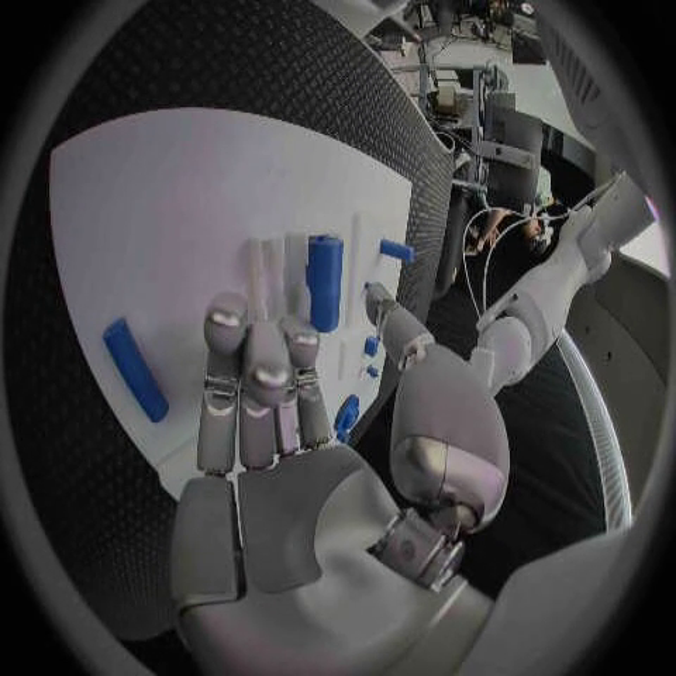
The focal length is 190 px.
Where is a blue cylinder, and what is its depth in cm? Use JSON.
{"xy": [326, 279], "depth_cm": 13.5}
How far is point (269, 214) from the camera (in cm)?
11.4
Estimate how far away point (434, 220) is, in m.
0.422
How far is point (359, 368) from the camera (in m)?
0.304
